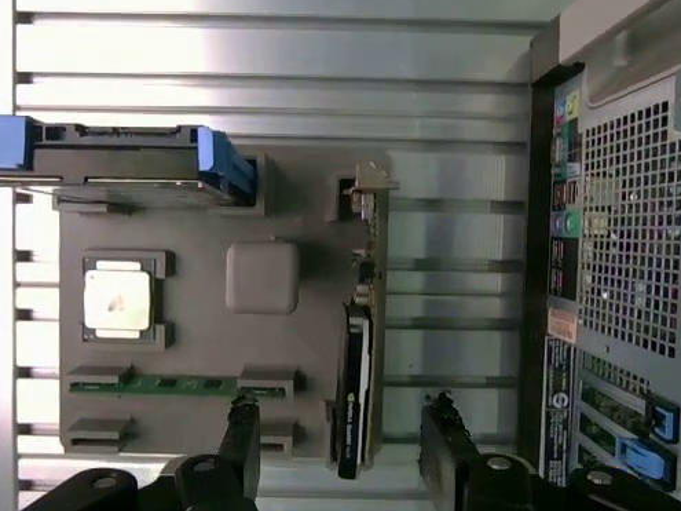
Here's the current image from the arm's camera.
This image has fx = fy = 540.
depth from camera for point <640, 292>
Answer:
Approximately 25.6 cm.
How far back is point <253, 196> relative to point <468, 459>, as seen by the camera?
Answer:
That's about 21.0 cm.
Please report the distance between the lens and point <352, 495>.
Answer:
Estimated at 37.2 cm.
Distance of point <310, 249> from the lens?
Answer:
Roughly 36.0 cm from the viewpoint.
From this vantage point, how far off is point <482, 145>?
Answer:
Looks like 36.7 cm.
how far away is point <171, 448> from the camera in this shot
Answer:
Approximately 35.9 cm.
